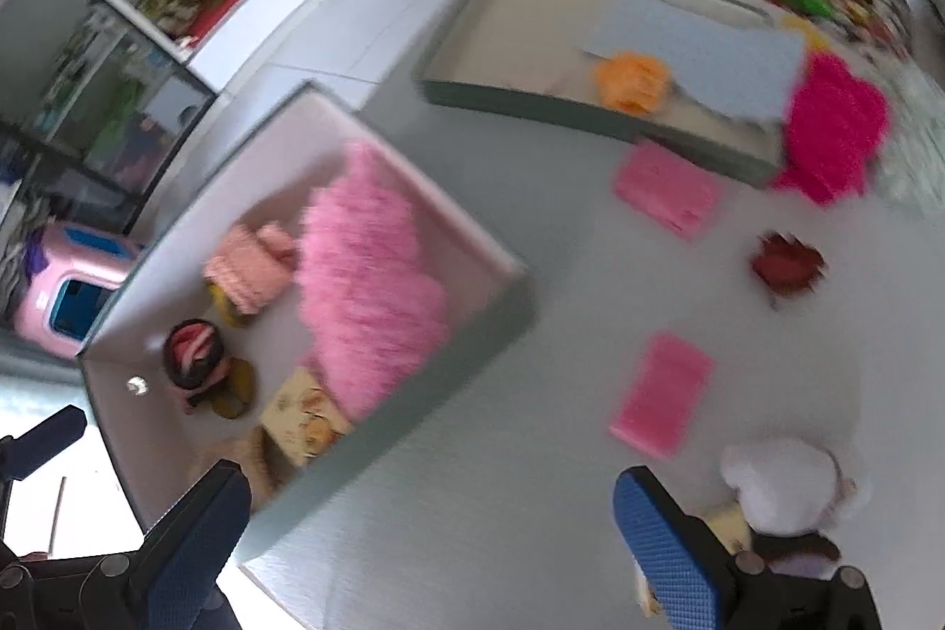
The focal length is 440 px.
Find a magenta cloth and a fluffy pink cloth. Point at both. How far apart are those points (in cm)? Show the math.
Magenta cloth: pixel (659, 183), depth ≈ 24.1 cm
Fluffy pink cloth: pixel (372, 313), depth ≈ 22.9 cm
Offset across the image ≈ 20.1 cm
Depth offset = 24.1 - 22.9 = 1.2 cm
Total distance = sqrt(offset across the image^2 + depth offset^2) = sqrt(20.1^2 + 1.2^2) = 20.1 cm
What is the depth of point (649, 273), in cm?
25.2
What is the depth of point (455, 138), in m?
0.310
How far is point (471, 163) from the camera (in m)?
0.303
